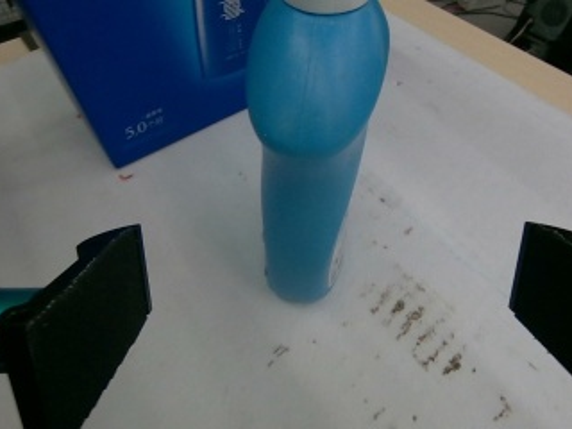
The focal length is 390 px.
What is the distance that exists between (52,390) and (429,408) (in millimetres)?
211

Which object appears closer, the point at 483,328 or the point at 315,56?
the point at 315,56

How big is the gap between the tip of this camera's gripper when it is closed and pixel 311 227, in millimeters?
67

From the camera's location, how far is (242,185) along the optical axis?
1.018 feet

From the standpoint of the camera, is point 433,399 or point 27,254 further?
point 27,254

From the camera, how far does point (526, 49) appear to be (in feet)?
4.47

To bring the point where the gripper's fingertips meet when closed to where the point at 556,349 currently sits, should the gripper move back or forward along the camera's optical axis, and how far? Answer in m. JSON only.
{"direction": "back", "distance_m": 0.030}

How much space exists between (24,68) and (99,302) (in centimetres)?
43.4

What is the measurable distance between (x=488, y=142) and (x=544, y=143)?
1.87 inches

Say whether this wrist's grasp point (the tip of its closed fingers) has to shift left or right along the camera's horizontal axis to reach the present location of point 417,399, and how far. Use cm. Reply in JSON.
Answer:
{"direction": "right", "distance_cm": 6.5}

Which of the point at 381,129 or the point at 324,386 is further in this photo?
the point at 381,129

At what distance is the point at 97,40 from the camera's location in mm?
242

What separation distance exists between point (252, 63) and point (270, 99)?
17 mm

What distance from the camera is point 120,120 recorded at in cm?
29.0

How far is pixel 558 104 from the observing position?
39.1 cm

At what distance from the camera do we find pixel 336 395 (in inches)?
8.70

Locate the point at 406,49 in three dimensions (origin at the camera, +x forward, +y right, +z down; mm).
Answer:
(415, 130, -178)

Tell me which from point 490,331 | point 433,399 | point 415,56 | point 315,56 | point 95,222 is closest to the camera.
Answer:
point 315,56

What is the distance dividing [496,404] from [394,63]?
32.2 centimetres

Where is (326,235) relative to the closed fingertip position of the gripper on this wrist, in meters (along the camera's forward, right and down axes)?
(0.075, 0.010, 0.003)

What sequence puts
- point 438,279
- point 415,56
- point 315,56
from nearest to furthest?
point 315,56
point 438,279
point 415,56

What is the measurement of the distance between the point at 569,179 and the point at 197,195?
0.980ft

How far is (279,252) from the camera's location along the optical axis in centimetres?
20.3

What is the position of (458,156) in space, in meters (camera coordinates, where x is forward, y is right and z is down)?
(0.326, 0.145, -0.049)

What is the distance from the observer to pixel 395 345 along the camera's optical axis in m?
0.24

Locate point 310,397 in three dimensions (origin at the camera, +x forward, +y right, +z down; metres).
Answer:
(0.221, 0.014, 0.104)

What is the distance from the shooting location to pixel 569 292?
7.8cm
